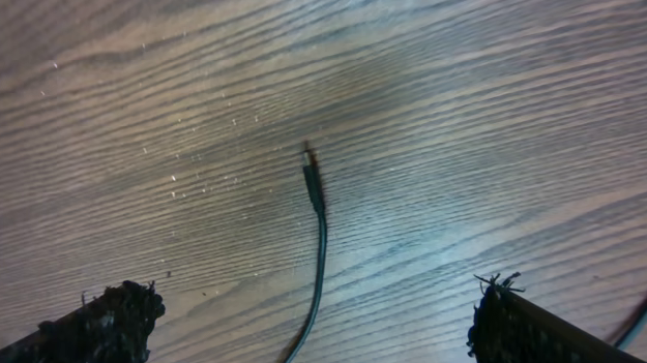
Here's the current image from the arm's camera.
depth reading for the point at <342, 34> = 167 millimetres
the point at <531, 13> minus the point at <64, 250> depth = -69 millimetres
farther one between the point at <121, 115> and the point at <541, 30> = the point at <121, 115>
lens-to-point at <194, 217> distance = 209 millimetres
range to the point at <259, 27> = 168 millimetres
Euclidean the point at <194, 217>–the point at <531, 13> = 213 millimetres
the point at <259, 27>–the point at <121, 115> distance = 95 millimetres
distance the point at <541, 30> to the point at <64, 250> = 314 millimetres
